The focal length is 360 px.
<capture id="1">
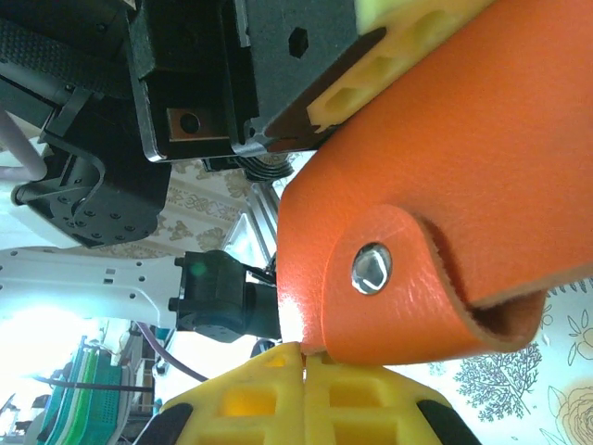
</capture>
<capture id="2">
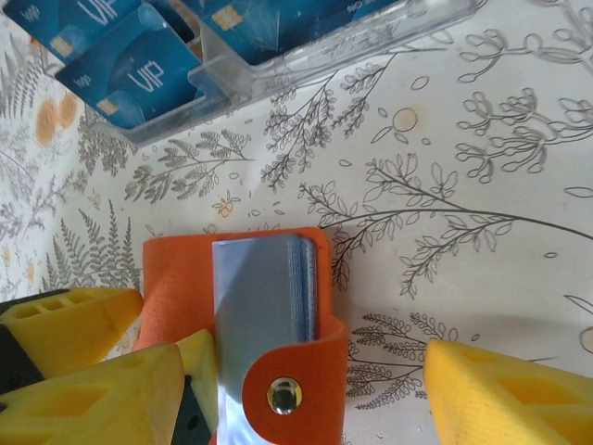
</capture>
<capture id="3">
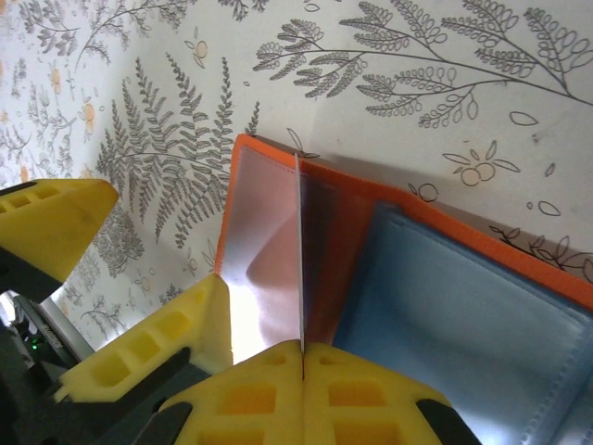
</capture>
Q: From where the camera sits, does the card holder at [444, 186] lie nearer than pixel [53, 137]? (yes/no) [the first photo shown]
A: yes
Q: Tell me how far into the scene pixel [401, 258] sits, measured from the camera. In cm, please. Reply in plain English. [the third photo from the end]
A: Along the camera's viewing axis, pixel [401, 258] is 6.2cm out.
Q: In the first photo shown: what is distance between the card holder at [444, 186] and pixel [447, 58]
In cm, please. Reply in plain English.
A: distance from the card holder at [444, 186] to pixel [447, 58] is roughly 2.3cm
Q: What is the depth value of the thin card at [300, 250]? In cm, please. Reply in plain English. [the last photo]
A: The thin card at [300, 250] has a depth from the camera of 13.2cm.
